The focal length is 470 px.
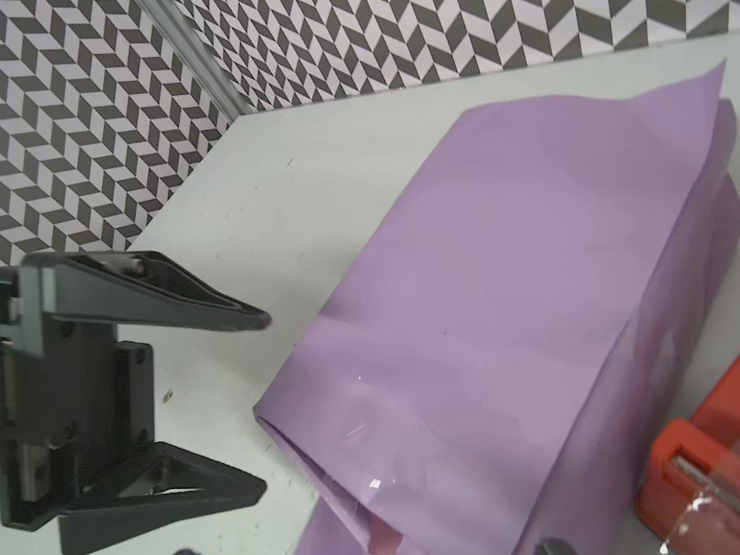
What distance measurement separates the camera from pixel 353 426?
17.9cm

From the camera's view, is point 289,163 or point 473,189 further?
point 289,163

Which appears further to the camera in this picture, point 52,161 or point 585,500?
point 52,161

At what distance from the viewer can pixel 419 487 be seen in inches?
6.08

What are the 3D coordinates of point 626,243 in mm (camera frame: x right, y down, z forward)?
(92, -11, 174)

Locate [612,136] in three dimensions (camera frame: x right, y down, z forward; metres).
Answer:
(0.102, -0.055, 0.208)

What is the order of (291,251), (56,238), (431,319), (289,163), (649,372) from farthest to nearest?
(56,238) > (289,163) > (291,251) > (431,319) > (649,372)

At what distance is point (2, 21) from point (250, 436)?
0.61 metres

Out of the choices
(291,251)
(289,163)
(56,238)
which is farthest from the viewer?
(56,238)

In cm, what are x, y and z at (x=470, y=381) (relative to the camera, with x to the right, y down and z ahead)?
(3.6, 3.6, 17.0)

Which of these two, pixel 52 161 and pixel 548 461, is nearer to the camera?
pixel 548 461

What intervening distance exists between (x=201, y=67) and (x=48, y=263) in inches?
27.19

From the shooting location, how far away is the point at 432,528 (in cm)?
14.5

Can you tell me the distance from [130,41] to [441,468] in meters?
0.76

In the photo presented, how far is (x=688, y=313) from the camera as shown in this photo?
0.19 metres

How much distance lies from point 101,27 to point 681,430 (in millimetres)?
790

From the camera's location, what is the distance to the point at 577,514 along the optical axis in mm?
146

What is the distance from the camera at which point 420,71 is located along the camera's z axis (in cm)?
52.6

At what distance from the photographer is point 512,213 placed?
0.21 m

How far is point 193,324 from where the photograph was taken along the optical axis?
0.18m

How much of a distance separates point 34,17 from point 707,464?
791mm

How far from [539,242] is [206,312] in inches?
5.33

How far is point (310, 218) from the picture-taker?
461 mm
